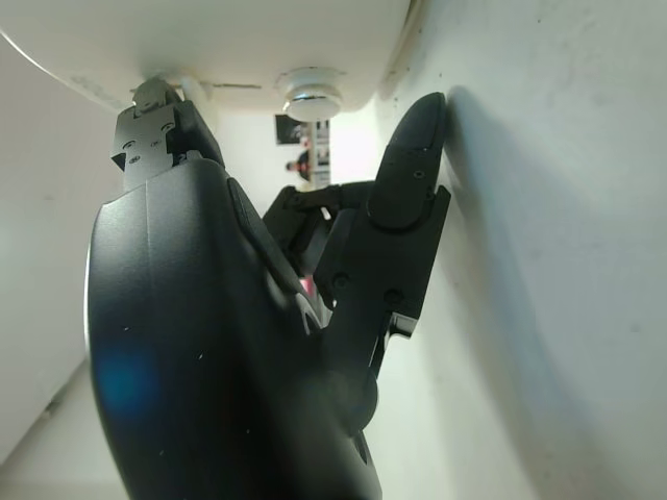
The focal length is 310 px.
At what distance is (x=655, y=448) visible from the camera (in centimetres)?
4.1
